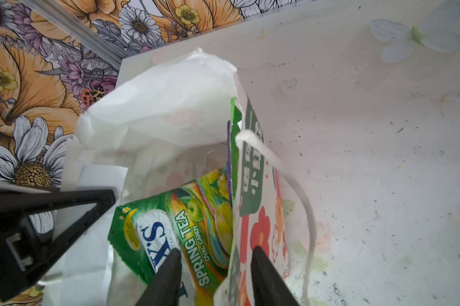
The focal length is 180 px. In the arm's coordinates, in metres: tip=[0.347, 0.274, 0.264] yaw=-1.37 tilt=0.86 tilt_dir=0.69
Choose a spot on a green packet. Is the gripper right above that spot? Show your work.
Green packet: at (182, 218)
Spot straight below the gripper: (285, 221)
Error right in the image ~ -0.074 m
Error up in the image ~ 0.012 m
Image right, in the arm's axes = (cos(yaw), sin(yaw)) = (cos(-1.37), sin(-1.37)) = (0.199, -0.980)
Image up, in the arm's axes = (-sin(yaw), cos(yaw)) = (0.980, 0.199)
Move = error right * image right + error up * image up = -0.074 * (0.199, -0.980) + 0.012 * (0.980, 0.199) = (-0.003, 0.075) m
Goal = tip + move = (0.347, 0.274) + (-0.003, 0.075) = (0.344, 0.349) m
Distance to move = sqrt((-0.003)**2 + 0.075**2) = 0.075 m
Lined up (within 0.02 m)? 0.075 >= 0.02, so no
